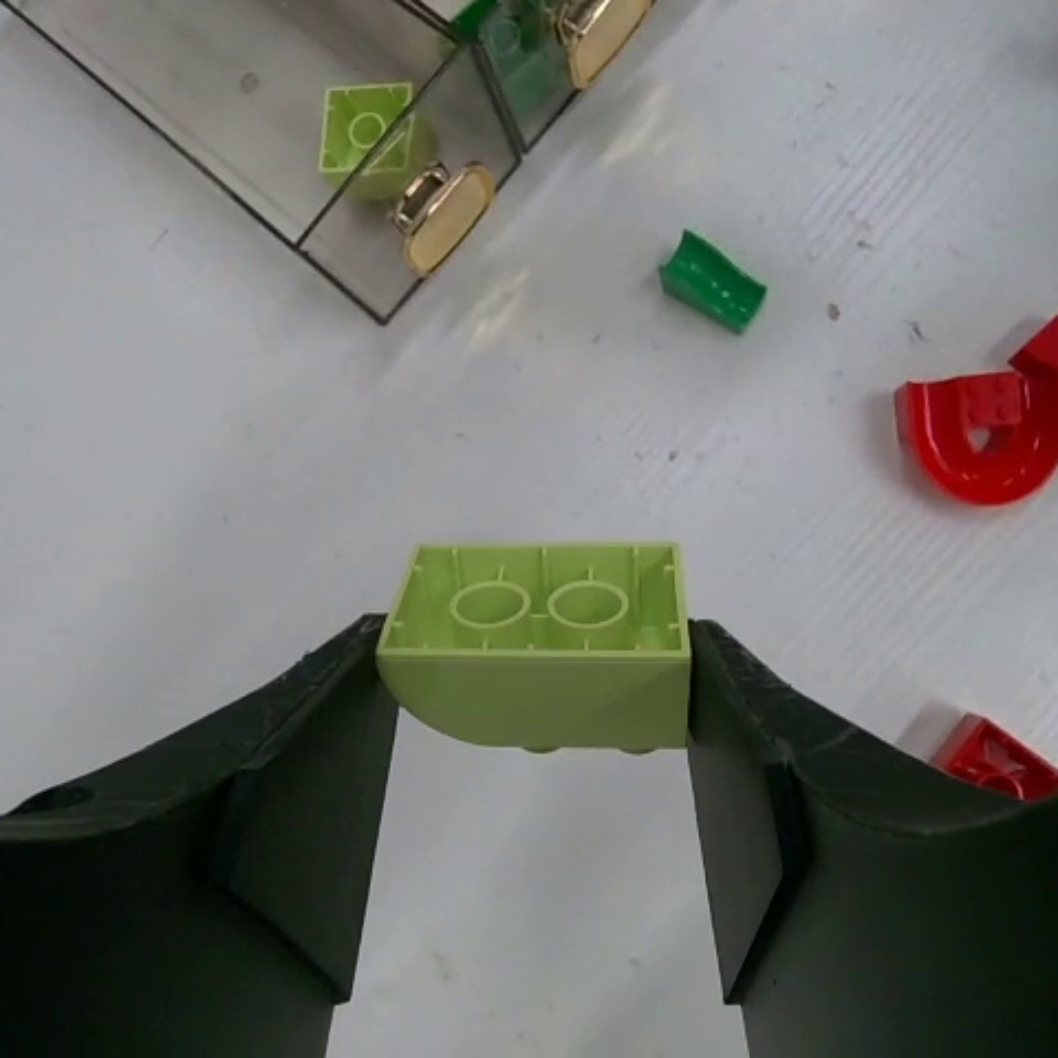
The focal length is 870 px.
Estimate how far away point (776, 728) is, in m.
0.094
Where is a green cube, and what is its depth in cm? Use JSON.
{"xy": [360, 111], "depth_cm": 29.6}
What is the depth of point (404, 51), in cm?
31.9
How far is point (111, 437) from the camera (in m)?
0.324
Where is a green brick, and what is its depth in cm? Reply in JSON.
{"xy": [516, 644], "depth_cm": 14.1}
